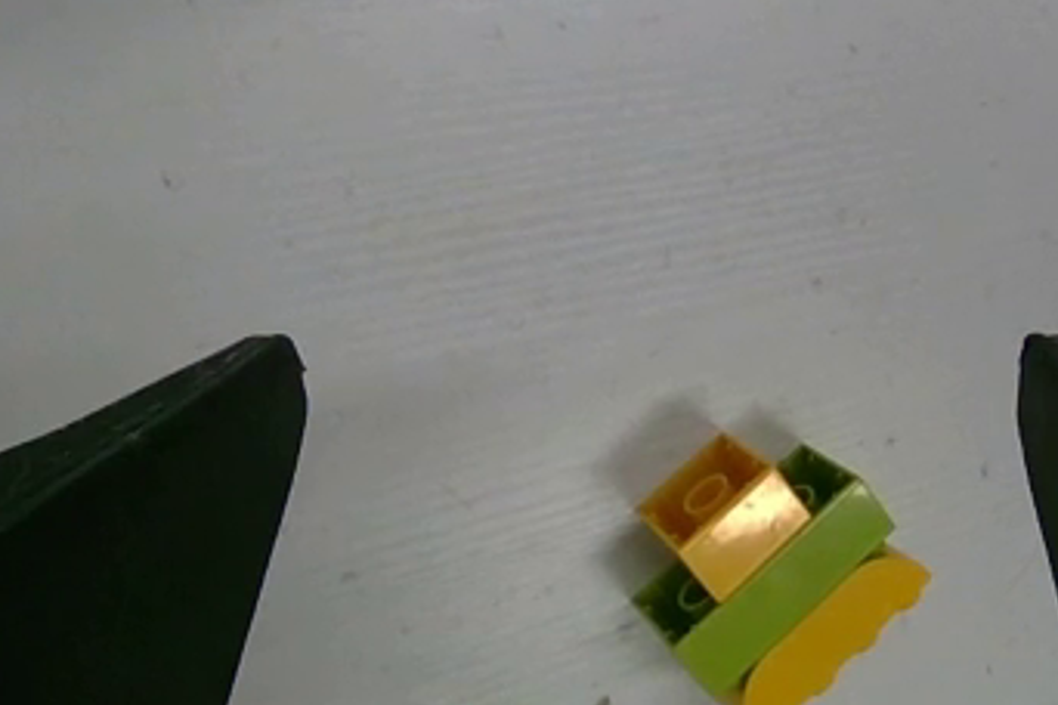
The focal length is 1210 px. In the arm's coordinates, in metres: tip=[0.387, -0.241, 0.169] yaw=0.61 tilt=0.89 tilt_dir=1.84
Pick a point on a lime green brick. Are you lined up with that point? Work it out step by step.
Lime green brick: pixel (713, 638)
Spot straight below the gripper: (435, 259)
Offset right in the image: about 0.060 m
Offset up in the image: about -0.093 m
Image right, in the arm's axes = (cos(yaw), sin(yaw)) = (cos(0.61), sin(0.61)) = (0.820, 0.573)
Image up, in the arm's axes = (-sin(yaw), cos(yaw)) = (-0.573, 0.820)
Move = offset right * image right + offset up * image up = 0.060 * (0.820, 0.573) + (-0.093) * (-0.573, 0.820) = (0.102, -0.042) m
New position = tip + move = (0.387, -0.241) + (0.102, -0.042) = (0.489, -0.283) m
Length of the move = sqrt(0.102^2 + (-0.042)^2) = 0.110 m
Lined up (within 0.02 m)? 0.110 >= 0.02, so no
